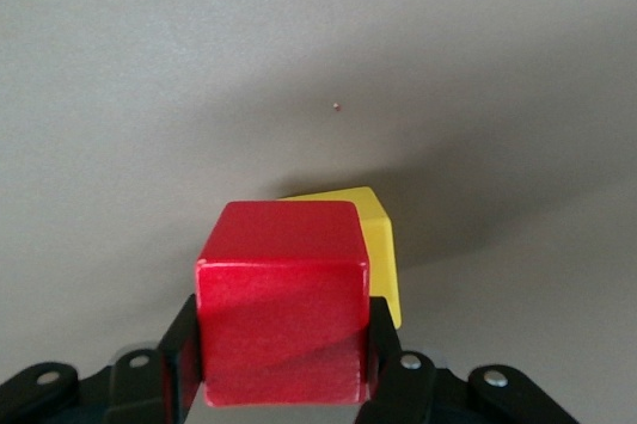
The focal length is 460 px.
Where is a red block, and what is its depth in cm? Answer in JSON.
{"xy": [281, 268], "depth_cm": 13.2}
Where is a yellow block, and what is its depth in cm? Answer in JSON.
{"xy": [374, 220], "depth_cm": 18.9}
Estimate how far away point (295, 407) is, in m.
0.252
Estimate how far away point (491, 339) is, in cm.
25.4
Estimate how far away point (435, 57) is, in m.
0.221
